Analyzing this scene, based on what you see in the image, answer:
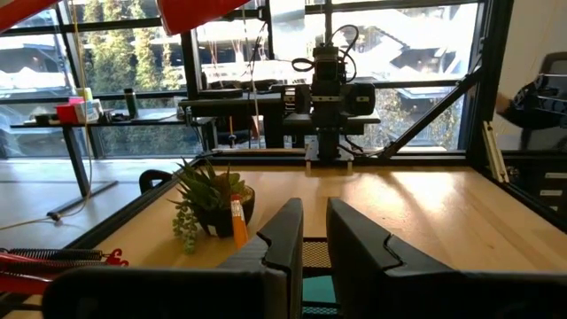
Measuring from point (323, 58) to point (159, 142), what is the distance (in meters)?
3.409

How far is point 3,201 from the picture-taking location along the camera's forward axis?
2810mm

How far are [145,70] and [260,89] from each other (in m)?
2.516

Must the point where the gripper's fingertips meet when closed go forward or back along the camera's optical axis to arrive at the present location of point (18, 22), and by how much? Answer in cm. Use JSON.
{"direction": "forward", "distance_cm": 8.4}

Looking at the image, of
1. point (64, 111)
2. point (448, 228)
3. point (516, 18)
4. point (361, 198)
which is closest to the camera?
point (448, 228)

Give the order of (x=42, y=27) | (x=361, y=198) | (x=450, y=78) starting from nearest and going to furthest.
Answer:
(x=361, y=198)
(x=450, y=78)
(x=42, y=27)

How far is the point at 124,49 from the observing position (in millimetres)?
3228

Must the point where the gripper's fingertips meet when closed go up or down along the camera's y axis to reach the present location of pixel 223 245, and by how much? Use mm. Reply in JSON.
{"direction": "down", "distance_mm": 109}

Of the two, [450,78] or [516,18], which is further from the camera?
[450,78]

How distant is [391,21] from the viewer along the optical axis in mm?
2814

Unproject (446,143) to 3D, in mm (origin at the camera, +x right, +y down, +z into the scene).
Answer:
(455, -51, 808)

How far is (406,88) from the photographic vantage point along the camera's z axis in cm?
296.3

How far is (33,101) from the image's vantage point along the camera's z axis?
3.541m

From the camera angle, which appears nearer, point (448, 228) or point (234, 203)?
point (234, 203)

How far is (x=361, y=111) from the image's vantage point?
0.579 metres

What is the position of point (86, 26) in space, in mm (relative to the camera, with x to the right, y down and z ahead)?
(-2275, -1548, 3229)

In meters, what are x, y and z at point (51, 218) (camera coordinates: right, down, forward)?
(-2.017, 0.484, 2.441)

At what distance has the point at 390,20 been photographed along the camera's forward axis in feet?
9.229

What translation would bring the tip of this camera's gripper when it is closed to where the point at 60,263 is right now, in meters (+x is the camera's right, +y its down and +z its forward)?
(-0.188, 0.061, 0.115)

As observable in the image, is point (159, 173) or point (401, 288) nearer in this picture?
point (401, 288)

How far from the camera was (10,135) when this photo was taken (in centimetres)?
375.6

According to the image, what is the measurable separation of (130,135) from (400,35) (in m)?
3.330

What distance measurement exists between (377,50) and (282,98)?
8.824 feet

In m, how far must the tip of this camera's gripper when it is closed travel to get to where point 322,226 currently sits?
0.380

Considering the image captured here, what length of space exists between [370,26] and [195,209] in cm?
298.5

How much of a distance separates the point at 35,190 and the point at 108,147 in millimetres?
904

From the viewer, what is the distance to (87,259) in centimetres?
24.4
